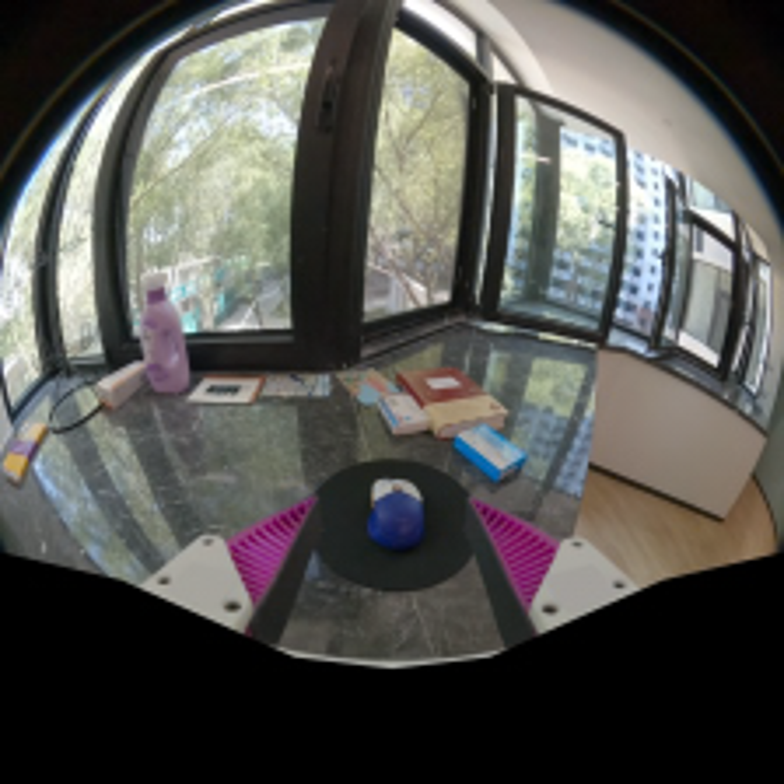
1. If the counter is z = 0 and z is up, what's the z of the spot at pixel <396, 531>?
It's 3.4 centimetres up.
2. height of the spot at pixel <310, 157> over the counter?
It's 48.6 centimetres up.
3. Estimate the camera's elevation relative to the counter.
It's 31.4 centimetres up.
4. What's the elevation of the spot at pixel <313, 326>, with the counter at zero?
Its height is 11.6 centimetres.
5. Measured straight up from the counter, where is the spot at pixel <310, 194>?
It's 40.4 centimetres up.
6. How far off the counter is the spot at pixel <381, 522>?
It's 3.7 centimetres up.
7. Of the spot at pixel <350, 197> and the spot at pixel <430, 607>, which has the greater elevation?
The spot at pixel <350, 197> is higher.
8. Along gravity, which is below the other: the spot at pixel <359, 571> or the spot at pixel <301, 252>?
It's the spot at pixel <359, 571>.
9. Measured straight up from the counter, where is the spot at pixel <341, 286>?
Its height is 20.5 centimetres.
